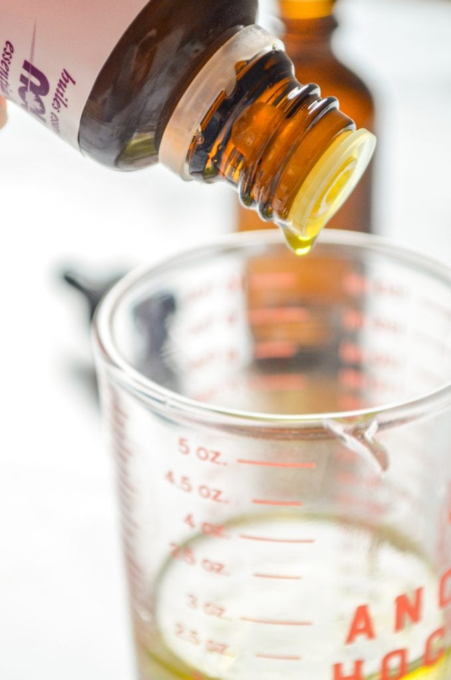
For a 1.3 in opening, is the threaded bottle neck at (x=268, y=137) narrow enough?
Yep.
